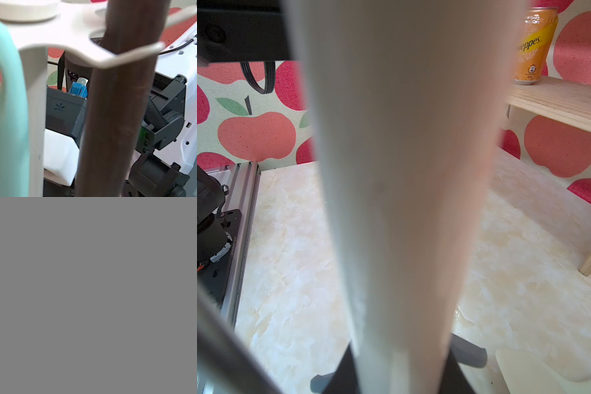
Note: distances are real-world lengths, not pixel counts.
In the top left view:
How far are pixel (121,109) and pixel (187,94) from each other? Use a full sentence.

A straight line from pixel (121,109) to pixel (187,94) would be 24.4 cm long.

How far from the camera would you say pixel (131,148) is? Use a full sentence.

Seen from the camera, pixel (131,148) lies at a depth of 10.4 cm.

Quick one: depth of pixel (140,19)? Use a full sentence.

The estimated depth of pixel (140,19) from the camera is 8.1 cm.

I want to know how far pixel (1,11) is from the camera. Use a full sentence.

The z-distance from the camera to pixel (1,11) is 7.8 cm.

Which has more distance from the camera: pixel (96,12) or pixel (14,147)? Use a full sentence.

Between pixel (14,147) and pixel (96,12), the more distant from the lens is pixel (96,12).

